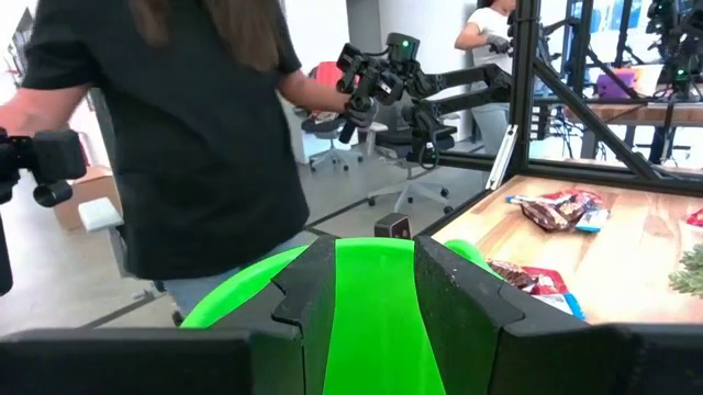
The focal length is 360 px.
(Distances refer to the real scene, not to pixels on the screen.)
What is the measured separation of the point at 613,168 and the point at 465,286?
2.570 feet

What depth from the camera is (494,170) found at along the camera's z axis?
715mm

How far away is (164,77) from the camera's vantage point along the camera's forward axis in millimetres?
531

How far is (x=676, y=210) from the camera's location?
0.551 m

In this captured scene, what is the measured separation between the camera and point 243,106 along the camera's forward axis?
607 millimetres

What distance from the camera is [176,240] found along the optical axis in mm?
585

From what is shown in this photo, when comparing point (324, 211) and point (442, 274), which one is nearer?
point (442, 274)

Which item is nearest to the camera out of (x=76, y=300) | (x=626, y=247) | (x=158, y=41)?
(x=626, y=247)

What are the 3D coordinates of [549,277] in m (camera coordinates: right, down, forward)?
(0.221, 0.091, 0.391)

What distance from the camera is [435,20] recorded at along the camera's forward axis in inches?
130.10

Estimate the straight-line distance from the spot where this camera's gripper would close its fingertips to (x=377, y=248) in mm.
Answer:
129

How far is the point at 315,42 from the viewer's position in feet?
12.191

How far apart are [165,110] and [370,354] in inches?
18.73

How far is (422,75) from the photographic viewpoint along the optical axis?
87.2 cm

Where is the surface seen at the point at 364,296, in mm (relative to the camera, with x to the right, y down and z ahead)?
(10, 69, 241)

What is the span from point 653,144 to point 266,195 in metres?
1.742

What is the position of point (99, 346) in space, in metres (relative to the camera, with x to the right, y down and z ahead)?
(-0.025, 0.015, 0.035)

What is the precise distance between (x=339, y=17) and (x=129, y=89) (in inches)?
146.31

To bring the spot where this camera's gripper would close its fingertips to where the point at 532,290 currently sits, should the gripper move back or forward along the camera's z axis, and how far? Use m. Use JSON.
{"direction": "forward", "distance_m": 0.257}

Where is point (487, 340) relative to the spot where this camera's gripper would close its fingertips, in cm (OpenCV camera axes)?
(1.4, 0.7, -4.7)

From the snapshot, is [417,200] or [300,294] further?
[417,200]

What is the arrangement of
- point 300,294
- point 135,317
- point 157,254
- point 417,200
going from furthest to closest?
point 417,200 → point 135,317 → point 157,254 → point 300,294

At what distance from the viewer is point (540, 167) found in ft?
2.485

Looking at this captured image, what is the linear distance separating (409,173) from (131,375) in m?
3.148

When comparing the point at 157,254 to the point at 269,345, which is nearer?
the point at 269,345

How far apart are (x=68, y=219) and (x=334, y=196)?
2.064 metres

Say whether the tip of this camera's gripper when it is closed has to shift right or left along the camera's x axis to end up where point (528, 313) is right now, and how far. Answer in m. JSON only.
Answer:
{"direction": "right", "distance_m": 0.020}
